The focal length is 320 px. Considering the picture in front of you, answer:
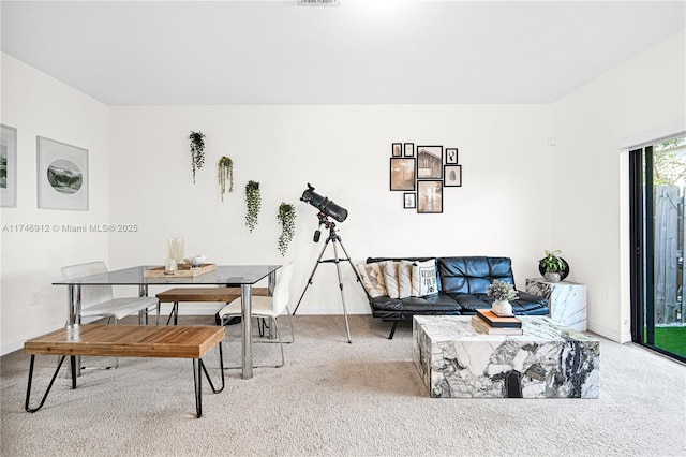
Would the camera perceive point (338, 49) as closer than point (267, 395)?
No

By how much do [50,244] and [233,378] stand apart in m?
2.66

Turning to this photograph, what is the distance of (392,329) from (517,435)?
5.14ft

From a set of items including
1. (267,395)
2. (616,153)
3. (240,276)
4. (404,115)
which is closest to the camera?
(267,395)

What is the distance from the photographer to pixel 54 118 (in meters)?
3.52

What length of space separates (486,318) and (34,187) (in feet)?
14.6

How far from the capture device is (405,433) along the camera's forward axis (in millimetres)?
1849

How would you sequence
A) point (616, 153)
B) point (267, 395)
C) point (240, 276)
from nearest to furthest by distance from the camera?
1. point (267, 395)
2. point (240, 276)
3. point (616, 153)

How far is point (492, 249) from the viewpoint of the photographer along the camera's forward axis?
171 inches

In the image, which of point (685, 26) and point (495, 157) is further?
point (495, 157)

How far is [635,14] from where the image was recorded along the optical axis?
248cm

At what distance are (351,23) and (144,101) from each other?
119 inches

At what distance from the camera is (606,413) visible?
2.03 metres

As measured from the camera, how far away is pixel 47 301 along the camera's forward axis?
134 inches

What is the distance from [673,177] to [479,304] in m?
2.09

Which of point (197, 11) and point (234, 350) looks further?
point (234, 350)

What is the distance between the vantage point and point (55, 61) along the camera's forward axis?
314cm

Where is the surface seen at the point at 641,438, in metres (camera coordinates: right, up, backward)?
(1.67, -1.17, -1.80)

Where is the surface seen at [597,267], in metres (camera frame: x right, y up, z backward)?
(2.79, -0.43, -3.54)

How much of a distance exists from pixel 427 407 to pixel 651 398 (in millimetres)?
1552

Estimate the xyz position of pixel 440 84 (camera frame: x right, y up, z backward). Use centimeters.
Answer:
(111, 164, -368)

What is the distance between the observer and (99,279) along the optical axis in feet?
8.25

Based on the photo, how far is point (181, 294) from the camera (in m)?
3.40
